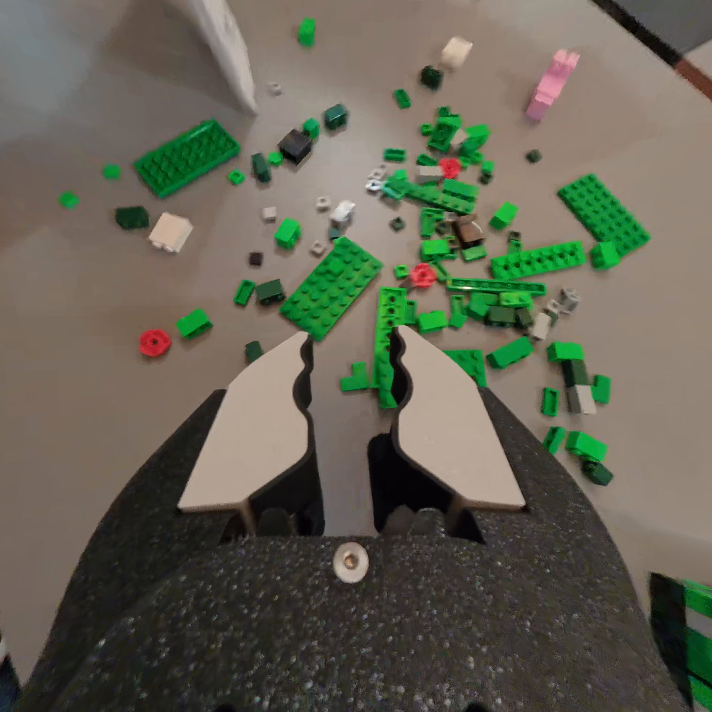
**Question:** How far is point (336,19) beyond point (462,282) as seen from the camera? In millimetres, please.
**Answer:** approximately 61 mm

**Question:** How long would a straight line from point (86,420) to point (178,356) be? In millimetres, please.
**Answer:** approximately 57 mm

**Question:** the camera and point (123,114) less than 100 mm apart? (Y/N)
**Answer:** N

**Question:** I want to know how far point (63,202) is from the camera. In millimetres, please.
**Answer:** approximately 191 mm

